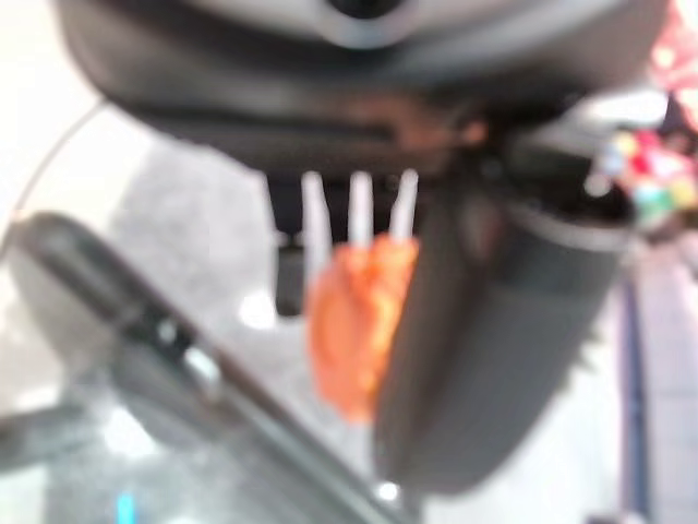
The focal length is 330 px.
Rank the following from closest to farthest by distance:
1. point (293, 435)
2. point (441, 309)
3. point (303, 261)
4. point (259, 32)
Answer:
point (259, 32) < point (441, 309) < point (303, 261) < point (293, 435)

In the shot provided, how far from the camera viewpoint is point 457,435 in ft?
0.238

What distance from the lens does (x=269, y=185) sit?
0.391 ft

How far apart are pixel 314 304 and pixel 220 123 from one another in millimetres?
116

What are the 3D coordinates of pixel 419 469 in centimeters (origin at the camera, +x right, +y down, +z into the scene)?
(1.4, 4.9, 8.4)

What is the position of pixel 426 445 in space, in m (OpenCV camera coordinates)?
(0.015, 0.040, 0.078)

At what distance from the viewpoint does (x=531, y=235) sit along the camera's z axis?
0.047 m

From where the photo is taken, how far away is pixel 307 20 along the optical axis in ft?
0.121

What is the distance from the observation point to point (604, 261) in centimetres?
4.7

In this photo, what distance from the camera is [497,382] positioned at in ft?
0.206

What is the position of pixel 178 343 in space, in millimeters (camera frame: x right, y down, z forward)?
(-124, 45, 219)

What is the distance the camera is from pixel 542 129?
4.9 centimetres

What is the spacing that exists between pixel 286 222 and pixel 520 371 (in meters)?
0.106

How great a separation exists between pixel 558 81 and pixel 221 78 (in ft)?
0.142

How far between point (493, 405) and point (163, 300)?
0.745 feet

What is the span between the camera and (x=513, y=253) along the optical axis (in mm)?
49

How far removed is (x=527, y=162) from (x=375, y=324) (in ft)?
0.311

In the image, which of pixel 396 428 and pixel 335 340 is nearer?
pixel 396 428

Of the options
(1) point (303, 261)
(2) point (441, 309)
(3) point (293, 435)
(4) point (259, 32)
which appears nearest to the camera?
(4) point (259, 32)

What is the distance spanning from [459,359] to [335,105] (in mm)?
48

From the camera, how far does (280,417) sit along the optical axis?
240mm

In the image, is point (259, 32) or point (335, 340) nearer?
point (259, 32)

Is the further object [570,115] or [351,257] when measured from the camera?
[351,257]
